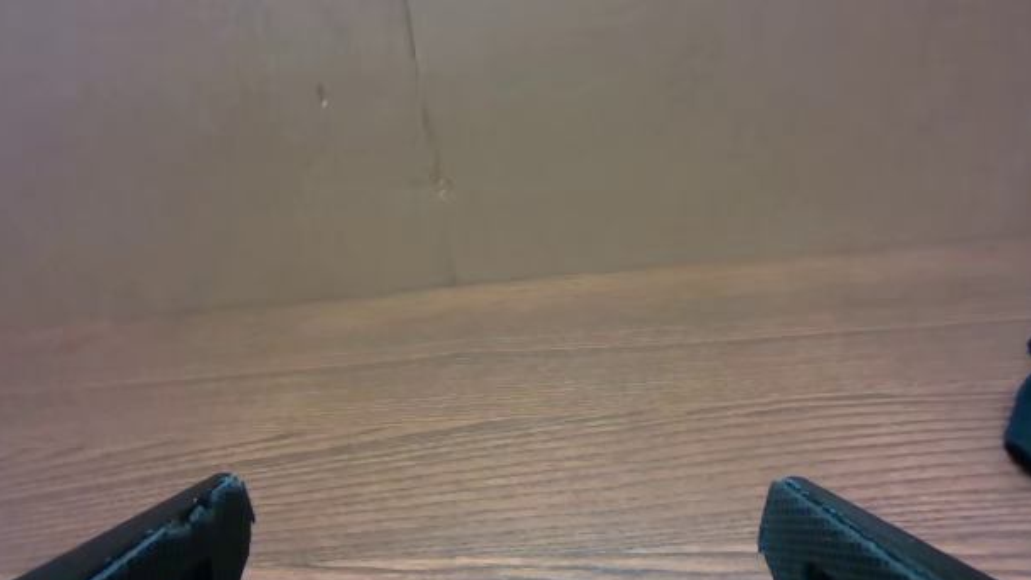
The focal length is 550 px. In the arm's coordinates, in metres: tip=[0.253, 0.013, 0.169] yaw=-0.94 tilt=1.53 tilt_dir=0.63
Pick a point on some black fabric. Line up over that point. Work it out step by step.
Black fabric: at (1028, 435)
Where the gripper would land: below the picture
Error right in the picture ≈ 0.286 m
Error up in the picture ≈ 0.183 m
Picture right, in the arm's axes = (cos(yaw), sin(yaw)) = (cos(-0.94), sin(-0.94)) = (0.590, -0.808)
Picture up, in the arm's axes = (-sin(yaw), cos(yaw)) = (0.808, 0.590)
Move = error right * picture right + error up * picture up = 0.286 * (0.590, -0.808) + 0.183 * (0.808, 0.590) = (0.317, -0.123) m
New position = tip + move = (0.253, 0.013) + (0.317, -0.123) = (0.570, -0.110) m
Length of the move = sqrt(0.317^2 + (-0.123)^2) = 0.340 m
Lined up before moving (within 0.02 m)? 0.340 >= 0.02, so no
